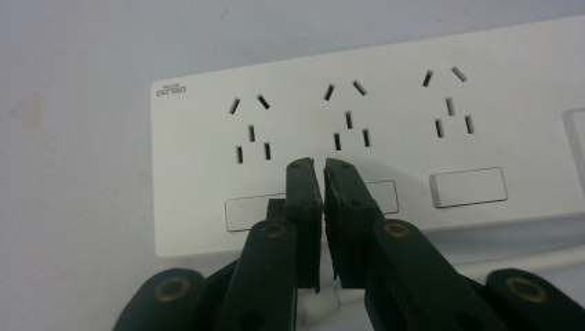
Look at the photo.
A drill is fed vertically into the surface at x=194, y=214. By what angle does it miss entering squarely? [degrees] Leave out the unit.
1

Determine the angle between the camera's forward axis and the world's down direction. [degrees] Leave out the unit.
11

